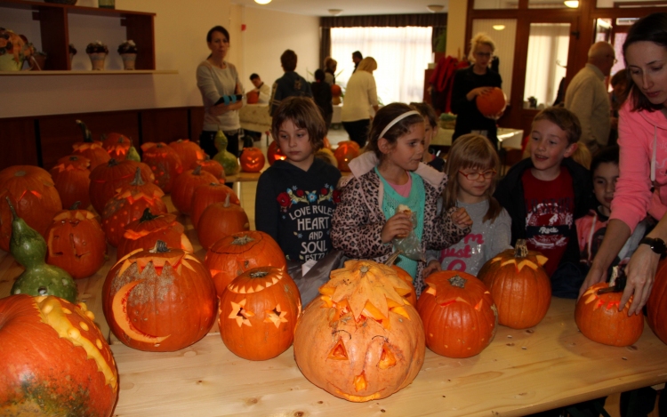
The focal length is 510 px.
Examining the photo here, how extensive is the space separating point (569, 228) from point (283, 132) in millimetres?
1479

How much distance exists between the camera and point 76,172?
10.4 ft

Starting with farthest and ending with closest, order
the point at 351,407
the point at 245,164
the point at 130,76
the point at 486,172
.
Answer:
the point at 130,76, the point at 245,164, the point at 486,172, the point at 351,407

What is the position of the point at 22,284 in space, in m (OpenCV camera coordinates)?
(-1.01, 0.25, 1.66)

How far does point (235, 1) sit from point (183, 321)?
15555mm

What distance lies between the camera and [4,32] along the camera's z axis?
399 centimetres

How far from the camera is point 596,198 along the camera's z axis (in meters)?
2.52

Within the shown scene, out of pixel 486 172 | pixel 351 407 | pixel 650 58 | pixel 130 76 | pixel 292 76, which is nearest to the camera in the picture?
pixel 351 407

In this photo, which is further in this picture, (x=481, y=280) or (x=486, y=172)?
(x=486, y=172)

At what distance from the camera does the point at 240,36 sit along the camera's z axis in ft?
54.3

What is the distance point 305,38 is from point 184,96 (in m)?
14.1

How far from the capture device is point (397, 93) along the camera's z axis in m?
20.0

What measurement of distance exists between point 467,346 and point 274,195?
1.17m

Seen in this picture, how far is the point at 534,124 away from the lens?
252 cm

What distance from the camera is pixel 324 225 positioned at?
246cm

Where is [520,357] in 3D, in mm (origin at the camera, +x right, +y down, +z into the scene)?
(598, 477, 1626)

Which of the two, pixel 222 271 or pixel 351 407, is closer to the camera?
pixel 351 407

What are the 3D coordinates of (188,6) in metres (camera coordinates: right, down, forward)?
(-1.75, -2.45, 6.18)

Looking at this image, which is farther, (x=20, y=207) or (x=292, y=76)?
(x=292, y=76)

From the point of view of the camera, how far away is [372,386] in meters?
1.36

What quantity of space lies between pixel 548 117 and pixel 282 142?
1.29 meters

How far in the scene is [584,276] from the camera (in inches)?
86.1

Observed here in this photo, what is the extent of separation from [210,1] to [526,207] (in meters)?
5.29
